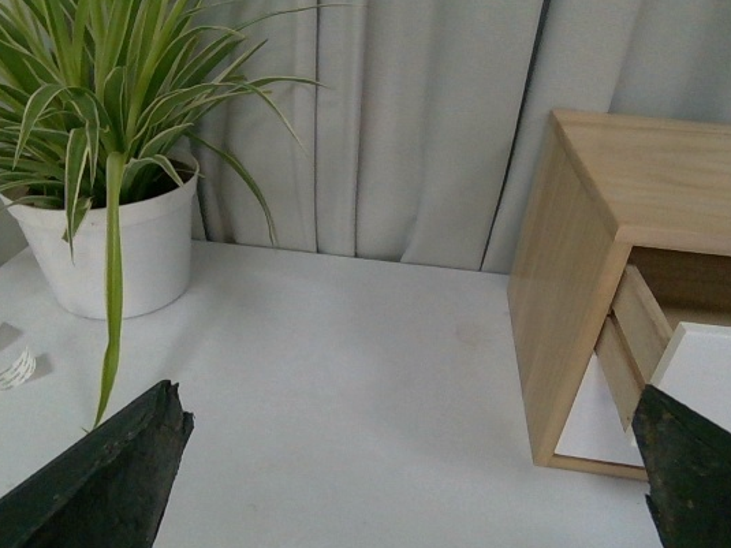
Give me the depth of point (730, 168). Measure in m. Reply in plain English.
Approximately 0.411 meters.

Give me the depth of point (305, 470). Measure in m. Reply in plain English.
Approximately 0.401 meters.

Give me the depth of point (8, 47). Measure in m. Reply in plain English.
Approximately 0.382 meters.

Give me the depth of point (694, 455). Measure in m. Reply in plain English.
Approximately 0.081 meters.

